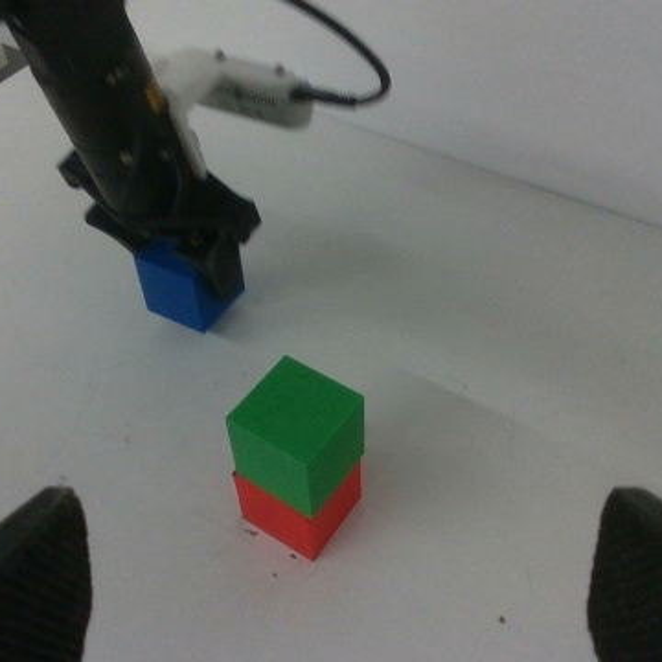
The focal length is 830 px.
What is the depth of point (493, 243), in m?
0.621
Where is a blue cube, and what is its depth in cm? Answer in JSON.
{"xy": [181, 300], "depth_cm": 55.9}
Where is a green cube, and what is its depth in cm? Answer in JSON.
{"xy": [296, 422], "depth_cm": 40.2}
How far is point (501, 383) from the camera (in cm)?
53.9
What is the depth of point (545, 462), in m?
0.500
